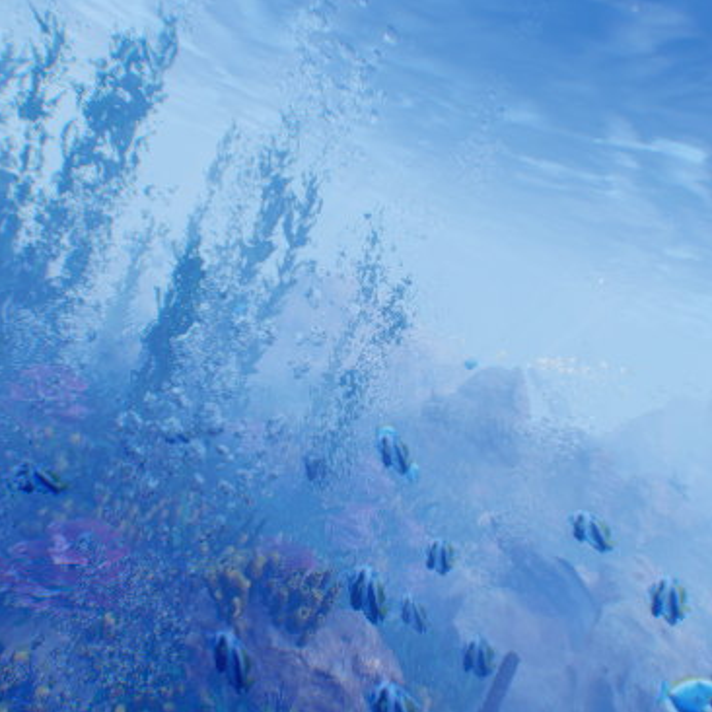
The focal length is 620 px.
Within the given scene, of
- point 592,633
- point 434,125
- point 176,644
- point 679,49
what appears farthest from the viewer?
point 434,125

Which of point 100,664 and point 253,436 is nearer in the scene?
point 100,664

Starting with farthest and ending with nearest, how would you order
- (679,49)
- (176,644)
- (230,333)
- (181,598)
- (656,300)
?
(656,300)
(230,333)
(679,49)
(181,598)
(176,644)

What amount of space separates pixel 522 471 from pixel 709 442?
18611mm

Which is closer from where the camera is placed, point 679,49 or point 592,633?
point 592,633

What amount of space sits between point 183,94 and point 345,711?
141 ft

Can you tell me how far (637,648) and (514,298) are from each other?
60412 millimetres

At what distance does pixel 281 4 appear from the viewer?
19.6 m

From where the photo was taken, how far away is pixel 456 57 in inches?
716

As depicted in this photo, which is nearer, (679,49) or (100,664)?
(100,664)

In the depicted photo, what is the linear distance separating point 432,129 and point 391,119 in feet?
7.22

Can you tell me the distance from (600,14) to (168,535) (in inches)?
526

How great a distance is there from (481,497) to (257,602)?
11871 mm

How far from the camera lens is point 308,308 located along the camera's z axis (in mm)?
28154

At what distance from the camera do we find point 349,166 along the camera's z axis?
44.9m

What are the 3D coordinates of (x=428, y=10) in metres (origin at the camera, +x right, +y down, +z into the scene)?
(1.92, -9.03, 15.95)

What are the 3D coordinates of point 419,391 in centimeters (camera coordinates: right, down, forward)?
(272, 149, 2637)

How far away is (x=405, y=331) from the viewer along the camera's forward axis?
29175mm

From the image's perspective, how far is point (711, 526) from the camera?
20.9 meters

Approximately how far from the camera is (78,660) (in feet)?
24.8

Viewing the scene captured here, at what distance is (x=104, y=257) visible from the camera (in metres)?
20.8

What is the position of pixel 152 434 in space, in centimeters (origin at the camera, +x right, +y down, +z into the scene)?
(-360, 139, 1122)

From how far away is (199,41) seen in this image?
27883 mm
